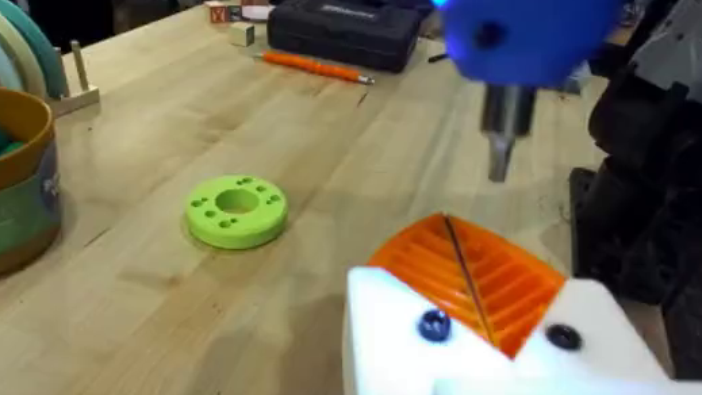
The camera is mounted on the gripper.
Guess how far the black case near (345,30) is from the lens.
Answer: 764 millimetres
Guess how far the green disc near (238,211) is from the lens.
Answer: 442 millimetres
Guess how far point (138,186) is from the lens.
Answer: 461 millimetres
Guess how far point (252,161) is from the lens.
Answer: 520 millimetres
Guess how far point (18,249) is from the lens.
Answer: 346 millimetres
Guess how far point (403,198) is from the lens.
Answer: 500 millimetres
